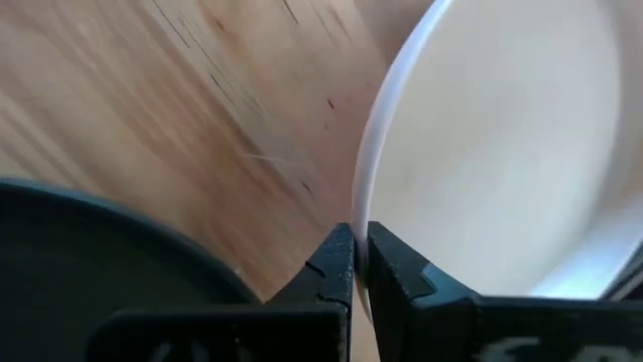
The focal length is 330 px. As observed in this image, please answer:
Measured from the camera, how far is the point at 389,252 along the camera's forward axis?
0.266 feet

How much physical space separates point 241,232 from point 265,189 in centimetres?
2.1

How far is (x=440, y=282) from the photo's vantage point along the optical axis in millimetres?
66

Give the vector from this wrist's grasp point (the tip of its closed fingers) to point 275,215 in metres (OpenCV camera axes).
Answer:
(-0.032, -0.004, 0.027)

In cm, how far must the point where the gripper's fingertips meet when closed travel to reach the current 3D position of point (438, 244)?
6.3

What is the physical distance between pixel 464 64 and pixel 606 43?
0.082 meters

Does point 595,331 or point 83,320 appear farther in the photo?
point 83,320

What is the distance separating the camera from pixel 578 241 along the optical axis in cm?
19.7

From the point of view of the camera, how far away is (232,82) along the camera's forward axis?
115mm

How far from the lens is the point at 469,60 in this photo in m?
0.131

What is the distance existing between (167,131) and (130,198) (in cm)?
2.8

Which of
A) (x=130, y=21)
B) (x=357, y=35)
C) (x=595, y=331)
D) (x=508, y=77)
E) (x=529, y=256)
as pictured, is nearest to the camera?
(x=595, y=331)

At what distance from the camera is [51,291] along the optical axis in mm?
111

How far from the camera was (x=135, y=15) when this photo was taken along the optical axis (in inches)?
3.95

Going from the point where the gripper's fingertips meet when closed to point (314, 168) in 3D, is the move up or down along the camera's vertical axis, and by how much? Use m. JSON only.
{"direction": "up", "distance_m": 0.024}

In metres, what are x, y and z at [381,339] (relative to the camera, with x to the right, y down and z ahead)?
(0.014, 0.040, 0.081)

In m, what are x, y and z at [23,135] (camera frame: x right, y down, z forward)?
(-0.095, -0.014, 0.101)

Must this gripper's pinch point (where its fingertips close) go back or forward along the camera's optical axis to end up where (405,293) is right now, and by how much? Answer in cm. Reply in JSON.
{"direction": "back", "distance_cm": 4.6}

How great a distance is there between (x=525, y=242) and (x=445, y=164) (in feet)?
0.260

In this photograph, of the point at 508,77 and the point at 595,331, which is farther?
the point at 508,77

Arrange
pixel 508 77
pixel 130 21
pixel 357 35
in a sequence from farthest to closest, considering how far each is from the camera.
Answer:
pixel 508 77 > pixel 357 35 > pixel 130 21

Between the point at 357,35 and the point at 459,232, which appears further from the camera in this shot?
the point at 459,232

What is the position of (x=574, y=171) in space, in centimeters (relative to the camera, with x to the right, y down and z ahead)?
(13.9, -0.6, 18.2)

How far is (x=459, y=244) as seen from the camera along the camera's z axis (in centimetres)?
16.1

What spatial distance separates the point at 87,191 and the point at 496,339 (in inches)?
5.02

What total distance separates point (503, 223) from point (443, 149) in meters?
0.064

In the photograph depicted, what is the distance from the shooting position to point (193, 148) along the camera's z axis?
0.387 feet
